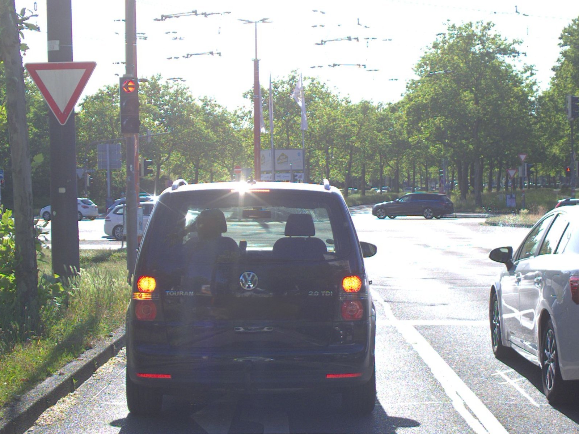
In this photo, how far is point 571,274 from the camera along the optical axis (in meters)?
8.80

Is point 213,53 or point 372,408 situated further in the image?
point 213,53

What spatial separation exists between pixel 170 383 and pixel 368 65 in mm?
28994

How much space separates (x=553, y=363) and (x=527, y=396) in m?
0.33

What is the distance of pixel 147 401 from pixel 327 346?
134cm

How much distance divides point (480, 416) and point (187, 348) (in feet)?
7.18

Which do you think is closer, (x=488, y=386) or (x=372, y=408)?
(x=372, y=408)

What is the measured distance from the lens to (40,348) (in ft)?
35.8

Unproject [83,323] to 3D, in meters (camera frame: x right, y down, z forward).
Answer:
(-2.14, 1.10, 12.87)

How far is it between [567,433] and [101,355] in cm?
448

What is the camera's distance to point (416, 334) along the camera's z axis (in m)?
14.1

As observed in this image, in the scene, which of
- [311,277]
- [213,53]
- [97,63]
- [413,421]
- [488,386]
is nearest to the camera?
[311,277]

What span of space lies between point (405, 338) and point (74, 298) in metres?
3.56

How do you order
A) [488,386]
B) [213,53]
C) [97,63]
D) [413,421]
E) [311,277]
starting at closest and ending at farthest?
[311,277]
[413,421]
[488,386]
[97,63]
[213,53]

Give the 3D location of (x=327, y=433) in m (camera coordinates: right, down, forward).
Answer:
(0.25, 1.39, 8.03)

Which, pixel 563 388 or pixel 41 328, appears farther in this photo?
pixel 41 328

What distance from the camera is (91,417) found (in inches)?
340

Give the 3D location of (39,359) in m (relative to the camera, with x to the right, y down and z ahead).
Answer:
(-2.08, 1.18, 10.33)

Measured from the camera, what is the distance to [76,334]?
39.7 ft

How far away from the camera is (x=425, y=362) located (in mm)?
11502

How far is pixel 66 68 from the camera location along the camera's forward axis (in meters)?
14.5

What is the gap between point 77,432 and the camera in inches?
318

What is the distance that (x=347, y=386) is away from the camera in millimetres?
7955
